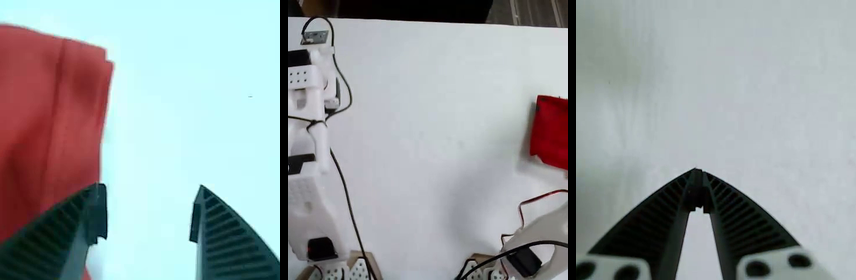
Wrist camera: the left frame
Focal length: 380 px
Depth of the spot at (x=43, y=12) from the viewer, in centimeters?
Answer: 18.8 cm, roughly.
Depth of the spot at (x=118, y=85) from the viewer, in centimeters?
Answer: I'd say 20.4 cm.
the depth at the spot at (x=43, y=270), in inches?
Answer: Roughly 3.6 in from the viewpoint.
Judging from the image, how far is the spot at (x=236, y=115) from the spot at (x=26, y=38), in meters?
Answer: The distance is about 0.127 m.
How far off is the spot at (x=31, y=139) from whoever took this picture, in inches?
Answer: It's roughly 6.5 in from the lens.
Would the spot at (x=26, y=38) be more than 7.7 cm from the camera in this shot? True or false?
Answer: True
